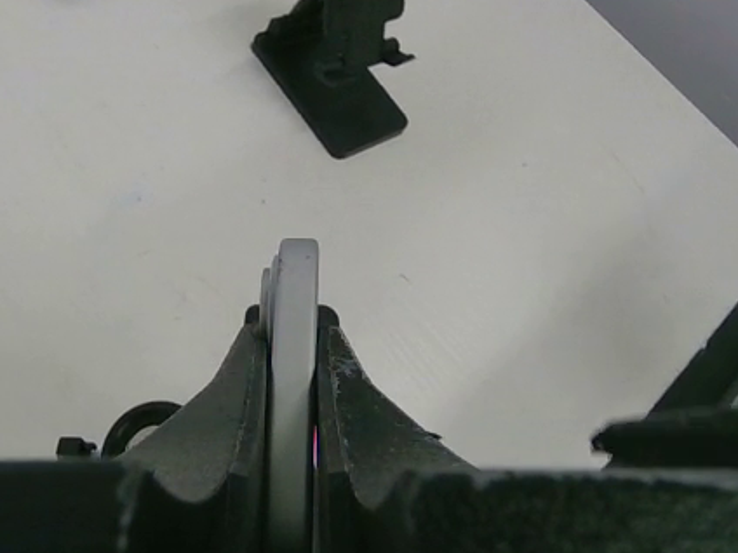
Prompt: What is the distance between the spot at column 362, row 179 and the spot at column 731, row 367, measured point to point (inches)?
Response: 11.8 in

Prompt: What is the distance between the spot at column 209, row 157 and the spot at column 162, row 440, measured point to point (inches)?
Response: 14.5 in

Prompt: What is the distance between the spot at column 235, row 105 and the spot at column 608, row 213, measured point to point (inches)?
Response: 11.5 in

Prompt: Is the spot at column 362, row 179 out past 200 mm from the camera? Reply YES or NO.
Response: YES

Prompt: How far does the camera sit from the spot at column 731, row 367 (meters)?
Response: 0.518 m

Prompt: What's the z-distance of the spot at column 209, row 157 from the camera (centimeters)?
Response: 43.0 cm

